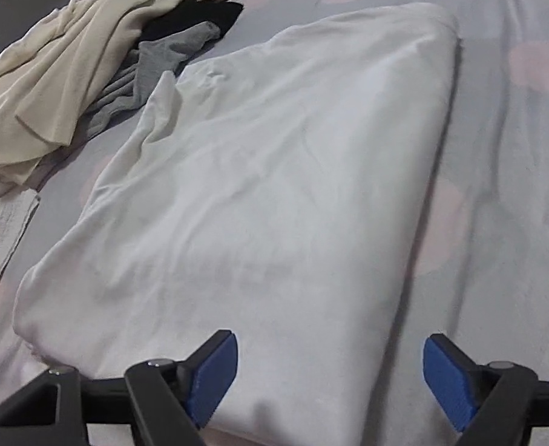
Okay, the spot at (494, 182) versus the spot at (288, 408): which one's closer to the camera? the spot at (288, 408)
Okay, the spot at (170, 426) versus the spot at (370, 75): which one's closer to the camera? the spot at (170, 426)
Okay, the spot at (187, 199) versus the spot at (379, 281): which one's closer to the camera? the spot at (379, 281)
What depth does the camera see the spot at (170, 425) at (cm)? 7.1 centimeters
In the actual world, the spot at (379, 281) is how far from the spot at (187, 199) (cm)? 15.0 centimeters
